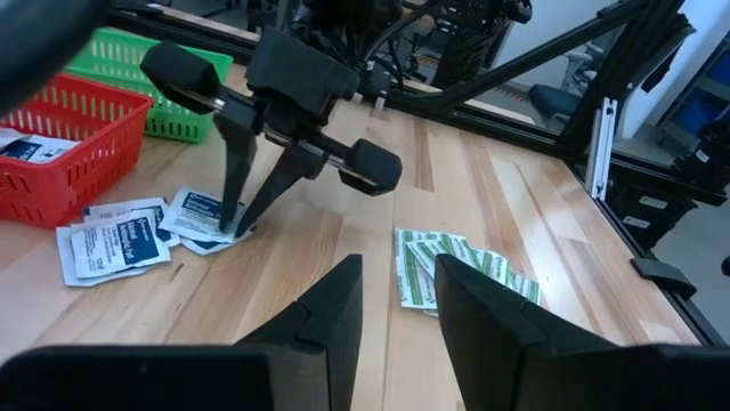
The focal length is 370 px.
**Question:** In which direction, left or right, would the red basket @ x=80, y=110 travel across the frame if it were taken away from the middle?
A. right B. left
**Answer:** B

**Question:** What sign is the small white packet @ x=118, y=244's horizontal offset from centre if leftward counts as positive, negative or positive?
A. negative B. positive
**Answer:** B

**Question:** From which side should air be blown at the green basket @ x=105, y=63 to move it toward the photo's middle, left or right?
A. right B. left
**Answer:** B

